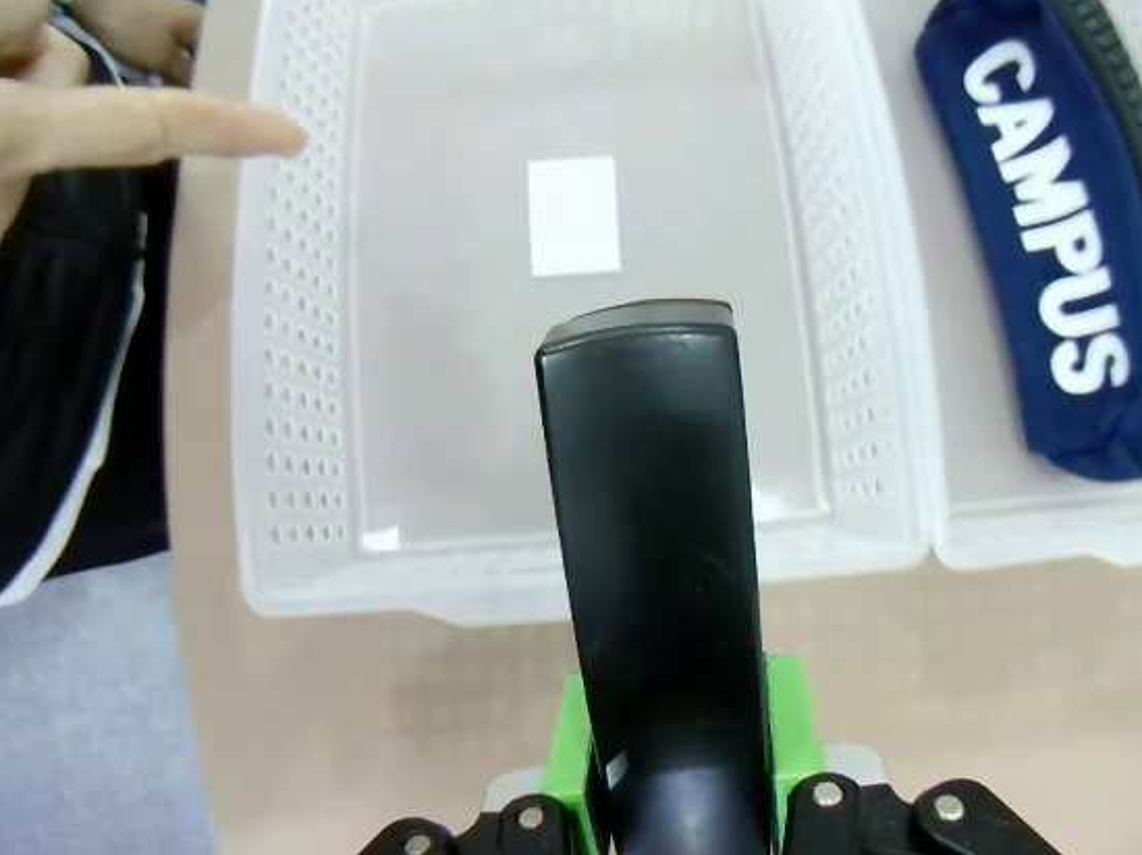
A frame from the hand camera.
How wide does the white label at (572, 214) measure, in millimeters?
36
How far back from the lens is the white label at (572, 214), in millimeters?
291
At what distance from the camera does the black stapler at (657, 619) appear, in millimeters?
105
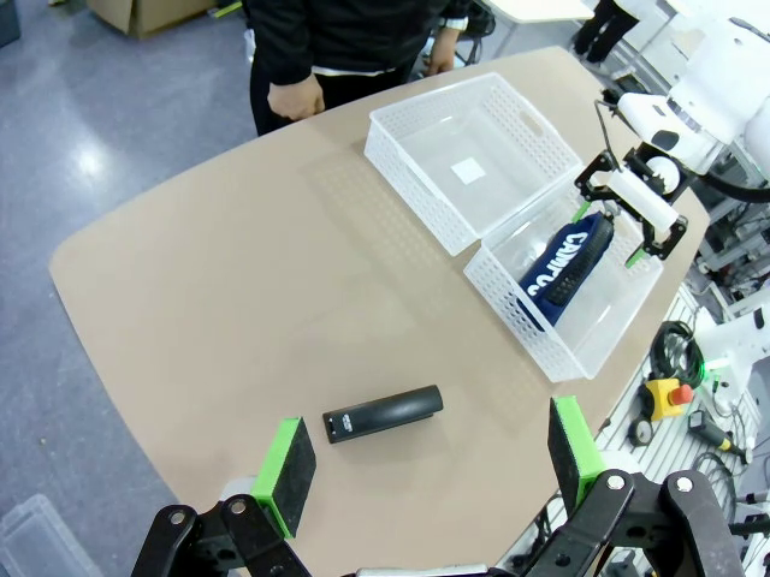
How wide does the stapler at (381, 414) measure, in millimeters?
31
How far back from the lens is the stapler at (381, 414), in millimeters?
416
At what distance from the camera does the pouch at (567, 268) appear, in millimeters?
511
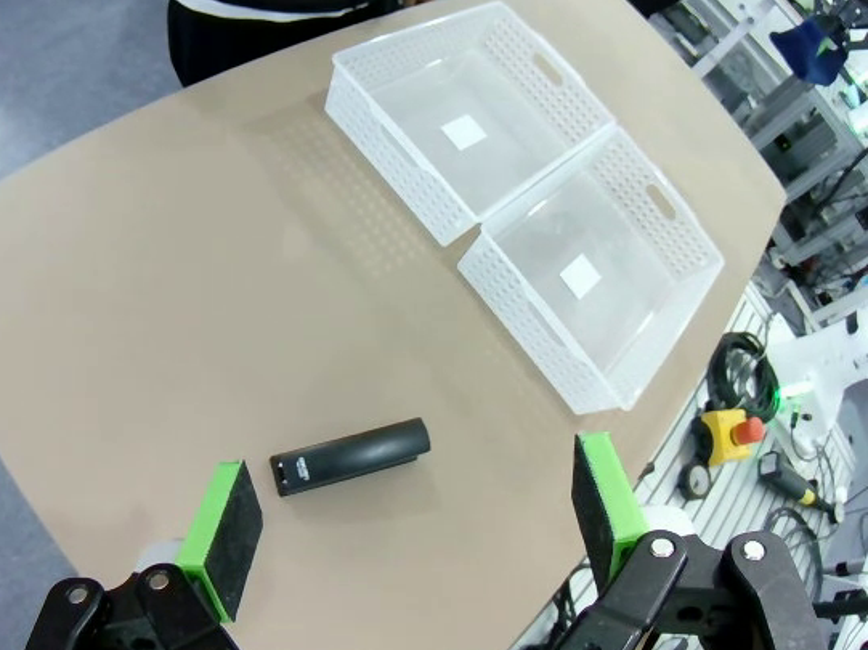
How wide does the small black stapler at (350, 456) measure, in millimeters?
31
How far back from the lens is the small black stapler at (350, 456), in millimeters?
416
